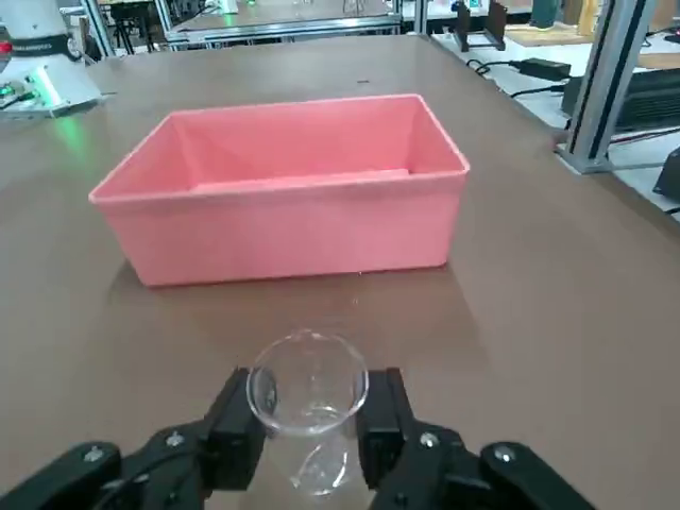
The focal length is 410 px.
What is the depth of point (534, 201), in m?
0.495
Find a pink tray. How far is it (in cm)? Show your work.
Position in the image: (338, 185)
Edge pixels: (94, 203), (465, 177)
Apparent size = √((465 - 94)² + (203 - 177)²) = 372 px
Physical size ≈ 30.3 cm
Depth = focal length × physical size / apparent size = 410 × 30.3 / 372 = 33.4 cm
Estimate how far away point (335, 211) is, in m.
0.349
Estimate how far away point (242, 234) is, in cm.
36.0
